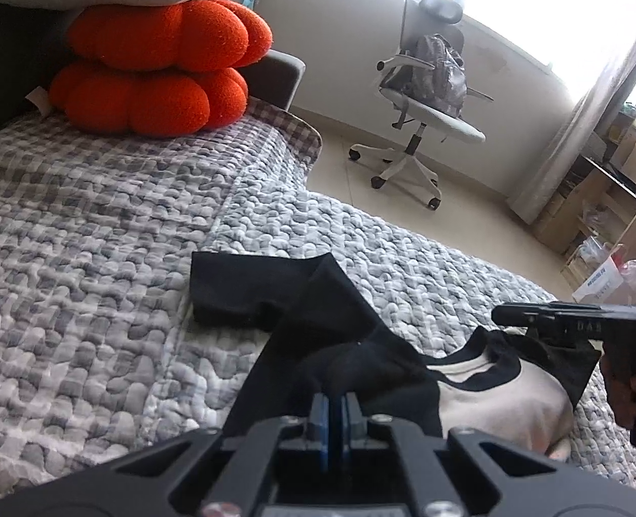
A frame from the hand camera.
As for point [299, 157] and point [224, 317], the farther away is point [299, 157].
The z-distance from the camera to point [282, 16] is 72.4 in.
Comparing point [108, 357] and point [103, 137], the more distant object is point [103, 137].
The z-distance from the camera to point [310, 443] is 3.4 in.
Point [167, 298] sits 11.4 in from the camera.
